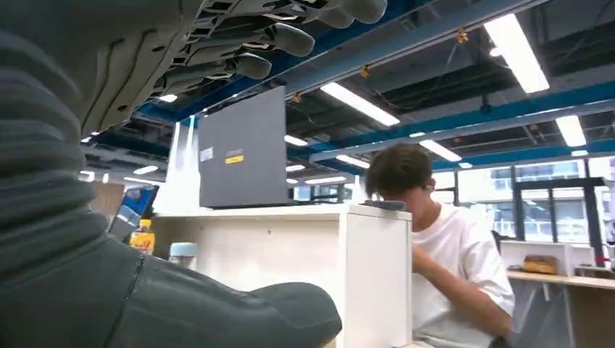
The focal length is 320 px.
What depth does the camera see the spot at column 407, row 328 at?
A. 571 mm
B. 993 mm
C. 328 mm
A. 571 mm
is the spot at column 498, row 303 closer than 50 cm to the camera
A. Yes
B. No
B. No
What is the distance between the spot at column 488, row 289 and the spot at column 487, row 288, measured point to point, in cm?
0.4 cm
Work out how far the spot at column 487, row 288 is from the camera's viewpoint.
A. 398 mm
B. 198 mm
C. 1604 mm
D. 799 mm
D. 799 mm
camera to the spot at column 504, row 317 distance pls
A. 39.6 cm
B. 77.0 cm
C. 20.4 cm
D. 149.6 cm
B. 77.0 cm
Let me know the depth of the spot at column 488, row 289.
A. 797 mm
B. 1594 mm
A. 797 mm
